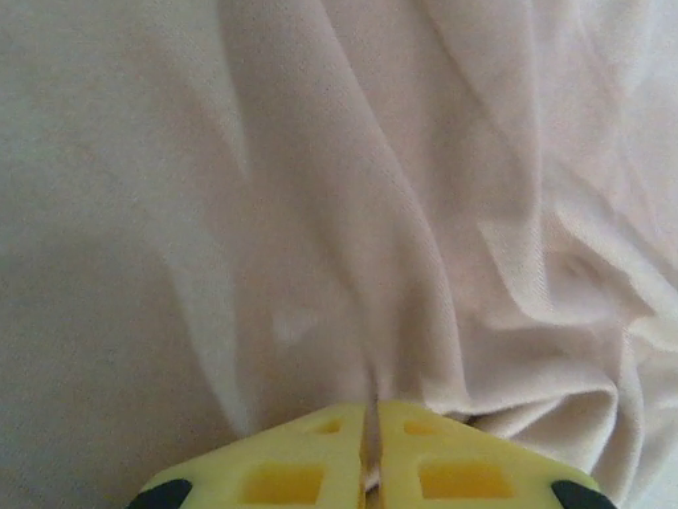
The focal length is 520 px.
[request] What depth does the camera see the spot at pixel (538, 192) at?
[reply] approx. 4.2 inches
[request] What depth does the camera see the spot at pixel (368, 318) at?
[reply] approx. 3.8 inches
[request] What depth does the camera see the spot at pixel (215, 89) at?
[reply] approx. 3.0 inches
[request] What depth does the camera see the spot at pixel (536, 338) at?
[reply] approx. 4.6 inches
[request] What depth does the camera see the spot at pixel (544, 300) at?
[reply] approx. 4.5 inches
